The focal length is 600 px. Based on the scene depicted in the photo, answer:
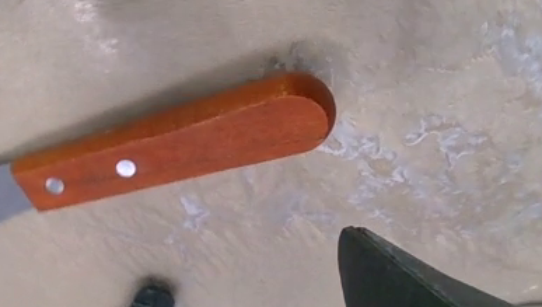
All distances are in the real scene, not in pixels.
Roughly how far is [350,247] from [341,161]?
76 millimetres

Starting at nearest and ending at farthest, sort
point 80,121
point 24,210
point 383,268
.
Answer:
point 383,268
point 80,121
point 24,210

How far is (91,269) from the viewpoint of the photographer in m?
0.250

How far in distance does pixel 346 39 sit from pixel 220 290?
122mm

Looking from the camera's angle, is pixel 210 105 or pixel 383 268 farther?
pixel 210 105

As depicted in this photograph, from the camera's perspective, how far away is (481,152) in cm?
21.8

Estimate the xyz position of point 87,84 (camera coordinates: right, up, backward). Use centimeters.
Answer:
(-6.3, 2.4, -20.0)

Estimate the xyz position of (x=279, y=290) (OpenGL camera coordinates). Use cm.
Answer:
(0.3, -5.8, -25.7)

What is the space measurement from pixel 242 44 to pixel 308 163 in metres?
0.052

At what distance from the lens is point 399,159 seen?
21.9 cm

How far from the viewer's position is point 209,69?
198mm

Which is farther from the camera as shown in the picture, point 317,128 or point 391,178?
point 391,178

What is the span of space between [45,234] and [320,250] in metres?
0.112

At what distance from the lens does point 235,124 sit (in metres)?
0.187

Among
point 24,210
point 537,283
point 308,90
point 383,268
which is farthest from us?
point 537,283

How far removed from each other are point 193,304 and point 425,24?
15.0cm

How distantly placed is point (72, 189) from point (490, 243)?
159 millimetres

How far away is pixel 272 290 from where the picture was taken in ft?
0.842

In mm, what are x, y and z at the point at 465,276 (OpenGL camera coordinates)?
(76, -49, -252)

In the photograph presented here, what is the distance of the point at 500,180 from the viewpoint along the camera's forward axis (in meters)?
0.225

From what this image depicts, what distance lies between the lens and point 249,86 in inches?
7.42

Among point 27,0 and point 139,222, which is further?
point 139,222

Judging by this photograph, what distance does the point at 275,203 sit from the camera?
0.756ft
